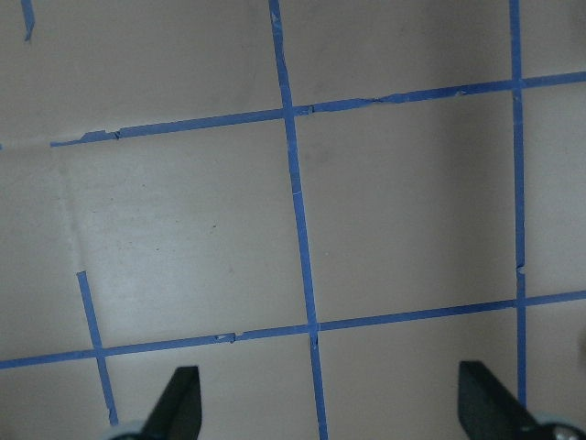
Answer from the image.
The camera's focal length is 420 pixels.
**What is the distance between the camera and the point at (163, 386)? Measure in centimeters. Reply in plain English.**
I'd say 49.5 centimeters.

**camera to the point at (120, 187) distance pls
Measure in centimeters. Reply in plain English.**
45.0 centimeters.

**Is it the case that the point at (210, 151) lies farther from the camera than the point at (175, 397)? Reply YES or NO.**
YES

**How far does the point at (175, 397) sit from the point at (543, 42)? Measure in centimeters. Reply in plain English.**
Looks like 47.9 centimeters.

**Tell me the distance from the camera to the point at (351, 25). Measure in centimeters. Reply in plain English.**
Close to 42.4 centimeters.

**Is it more than 100 centimeters from the camera to the point at (377, 112)? Reply YES or NO.**
NO

**Estimate depth: the point at (543, 42). Measure in centimeters. Reply in plain English.**
43.0 centimeters, roughly.

